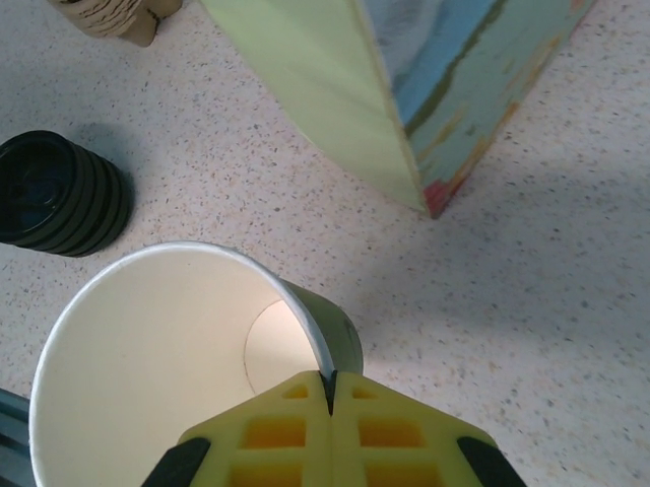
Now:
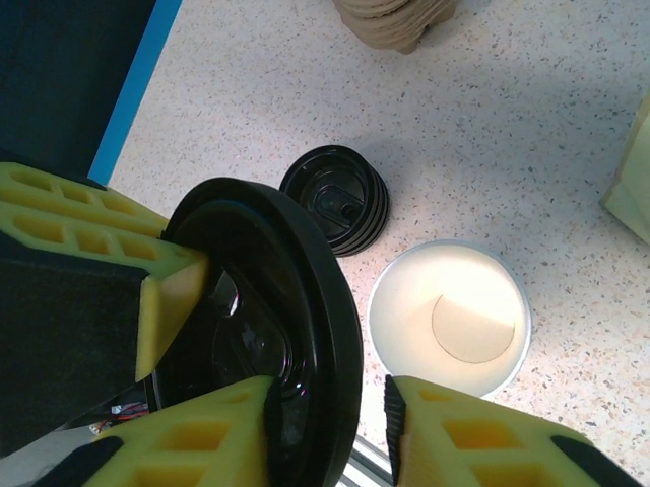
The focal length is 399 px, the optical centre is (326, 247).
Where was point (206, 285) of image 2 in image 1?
moved
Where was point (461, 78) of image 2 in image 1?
[193, 59]
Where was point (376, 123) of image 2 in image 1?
[125, 115]
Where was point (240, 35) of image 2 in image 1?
out of view
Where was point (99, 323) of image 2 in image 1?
moved
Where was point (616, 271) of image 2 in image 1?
[333, 200]
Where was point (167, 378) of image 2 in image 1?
moved
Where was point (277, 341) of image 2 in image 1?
moved
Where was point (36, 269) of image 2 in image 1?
moved
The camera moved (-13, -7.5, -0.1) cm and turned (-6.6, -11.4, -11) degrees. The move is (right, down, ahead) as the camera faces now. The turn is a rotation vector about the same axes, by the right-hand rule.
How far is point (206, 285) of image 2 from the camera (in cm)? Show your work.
Same point in image 1: it moved, so can't triangulate
Depth ≈ 13.1 cm
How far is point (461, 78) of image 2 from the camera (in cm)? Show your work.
Same point in image 1: (193, 59)
Lens distortion: small
With the camera's turn undone = (193, 59) rotated by (6.6, 11.4, 11) degrees = (314, -8)
Disparity in x = 314 − 461 = -147 px
Pixels from centre = 314 − 326 = -12 px
Depth = (focal length × move right − pixels from centre × move ahead) / disparity = (399 × (-13) − (-12) × (-0.1)) / (-147) = (-5187 − 1.2) / (-147) = -5188.2 / (-147) = 35.3 cm
